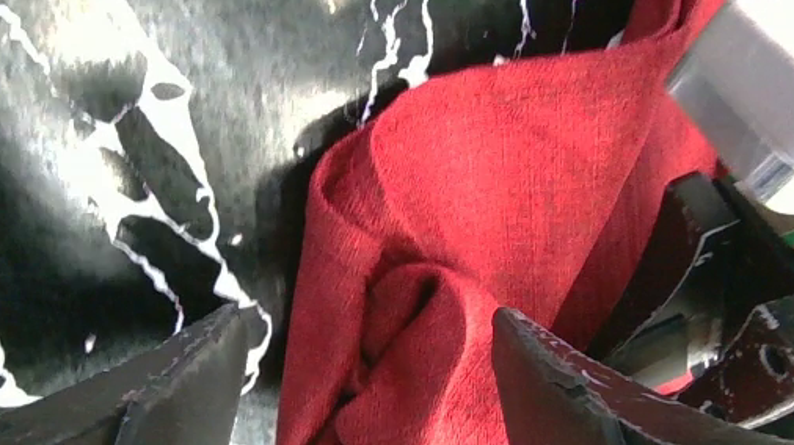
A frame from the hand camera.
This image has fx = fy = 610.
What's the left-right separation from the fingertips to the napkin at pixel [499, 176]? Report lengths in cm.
3.7 centimeters to the right, more or less.
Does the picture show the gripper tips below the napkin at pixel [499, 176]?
Yes.
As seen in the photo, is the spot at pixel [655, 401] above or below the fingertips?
In the photo, the spot at pixel [655, 401] is below the fingertips.
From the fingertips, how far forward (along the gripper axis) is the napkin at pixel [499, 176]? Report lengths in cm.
4.5 centimeters or so.
